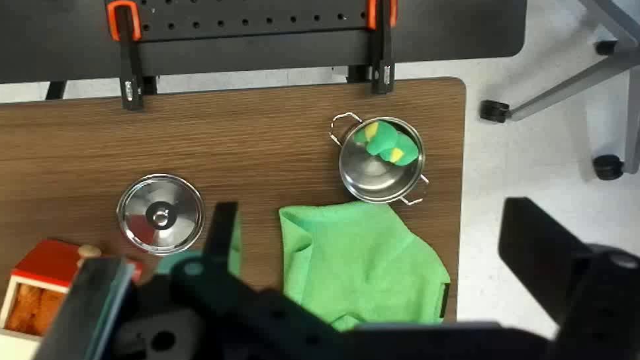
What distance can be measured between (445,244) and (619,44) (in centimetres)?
96.3

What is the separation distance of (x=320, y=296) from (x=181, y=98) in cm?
27.5

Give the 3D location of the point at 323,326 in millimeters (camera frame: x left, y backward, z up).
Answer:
(0, -89, -26)

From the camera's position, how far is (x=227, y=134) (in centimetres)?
52.6

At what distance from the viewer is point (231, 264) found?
12.7cm

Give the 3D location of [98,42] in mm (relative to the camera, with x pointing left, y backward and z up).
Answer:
(227, -481, 142)

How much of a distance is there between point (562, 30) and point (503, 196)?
446 mm

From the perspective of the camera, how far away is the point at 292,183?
1.803 ft

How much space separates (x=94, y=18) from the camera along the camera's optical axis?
474mm

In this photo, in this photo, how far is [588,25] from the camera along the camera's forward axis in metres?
1.266

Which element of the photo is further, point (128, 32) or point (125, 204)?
point (125, 204)

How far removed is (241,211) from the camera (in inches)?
21.65

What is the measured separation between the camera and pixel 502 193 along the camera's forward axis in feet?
4.381

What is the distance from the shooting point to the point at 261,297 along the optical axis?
0.314 feet

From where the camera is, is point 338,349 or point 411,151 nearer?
point 338,349

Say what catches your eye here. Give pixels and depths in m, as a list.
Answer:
- black tabletop [462,12]: 0.530 m
- green cloth [360,249]: 0.572 m
- metal pot [367,176]: 0.542 m

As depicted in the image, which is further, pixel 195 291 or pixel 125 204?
pixel 125 204

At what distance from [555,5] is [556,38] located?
8.0 centimetres
